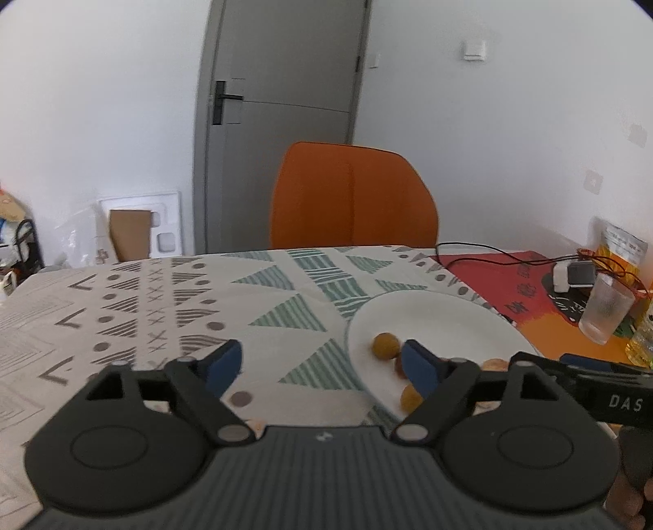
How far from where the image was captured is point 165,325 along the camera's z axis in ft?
0.915

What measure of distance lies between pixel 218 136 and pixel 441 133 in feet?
3.460

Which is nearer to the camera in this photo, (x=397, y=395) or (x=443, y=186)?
(x=397, y=395)

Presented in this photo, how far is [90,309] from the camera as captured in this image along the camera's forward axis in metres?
0.277

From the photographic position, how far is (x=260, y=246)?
172.1cm

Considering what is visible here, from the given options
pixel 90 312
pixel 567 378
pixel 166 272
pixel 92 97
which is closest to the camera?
pixel 567 378

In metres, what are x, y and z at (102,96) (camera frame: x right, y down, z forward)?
(-1.089, -0.866, 1.002)

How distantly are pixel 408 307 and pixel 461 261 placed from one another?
0.293 m

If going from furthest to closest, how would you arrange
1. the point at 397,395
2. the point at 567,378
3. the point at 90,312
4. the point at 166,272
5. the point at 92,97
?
the point at 92,97, the point at 166,272, the point at 90,312, the point at 397,395, the point at 567,378

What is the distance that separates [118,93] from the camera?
1.036m

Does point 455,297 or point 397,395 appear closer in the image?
point 397,395

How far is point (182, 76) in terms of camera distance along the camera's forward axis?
113.8cm

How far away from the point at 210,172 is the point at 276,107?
1.583ft

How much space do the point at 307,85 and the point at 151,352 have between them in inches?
62.31

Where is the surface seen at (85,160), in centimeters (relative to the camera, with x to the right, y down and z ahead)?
(-121.0, -56.9, 111.0)

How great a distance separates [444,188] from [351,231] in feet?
1.749

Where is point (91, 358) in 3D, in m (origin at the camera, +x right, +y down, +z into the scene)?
(-0.220, 0.081, 0.216)

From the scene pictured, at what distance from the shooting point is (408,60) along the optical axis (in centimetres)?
110.7

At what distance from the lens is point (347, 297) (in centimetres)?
37.4

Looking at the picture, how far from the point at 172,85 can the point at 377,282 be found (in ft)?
4.703

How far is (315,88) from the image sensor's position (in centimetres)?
142.8

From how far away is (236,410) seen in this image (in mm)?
212
